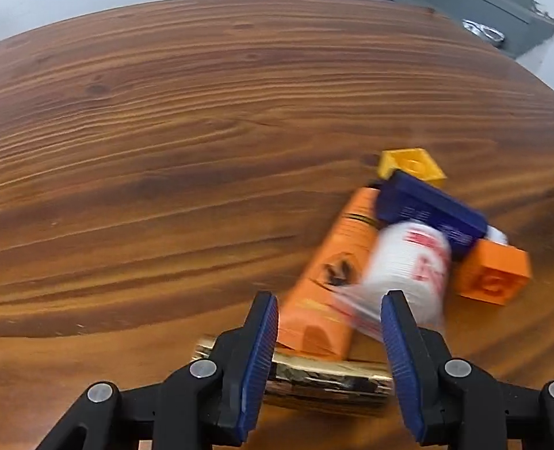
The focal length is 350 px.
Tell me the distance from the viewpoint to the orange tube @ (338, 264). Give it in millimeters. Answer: 169
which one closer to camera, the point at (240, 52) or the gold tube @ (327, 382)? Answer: gold tube @ (327, 382)
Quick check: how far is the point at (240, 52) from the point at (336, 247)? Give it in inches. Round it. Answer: 11
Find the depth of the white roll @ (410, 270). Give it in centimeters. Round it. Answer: 15
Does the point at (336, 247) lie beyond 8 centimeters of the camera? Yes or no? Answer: yes
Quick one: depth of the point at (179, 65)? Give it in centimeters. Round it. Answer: 34
